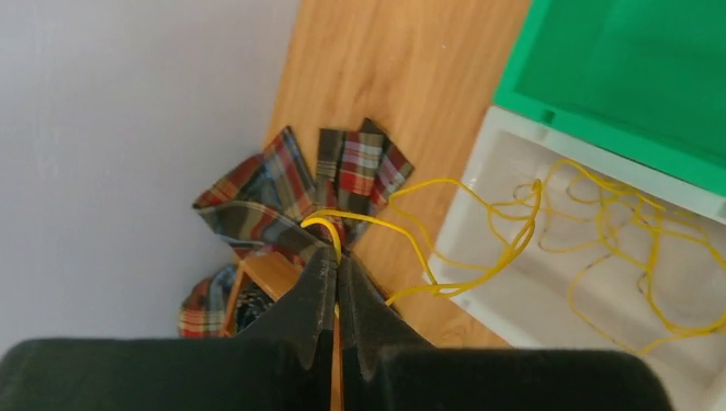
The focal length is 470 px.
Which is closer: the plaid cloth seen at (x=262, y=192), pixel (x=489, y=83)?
pixel (x=489, y=83)
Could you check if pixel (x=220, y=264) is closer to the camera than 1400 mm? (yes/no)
yes
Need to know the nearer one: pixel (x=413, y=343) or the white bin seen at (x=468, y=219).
pixel (x=413, y=343)
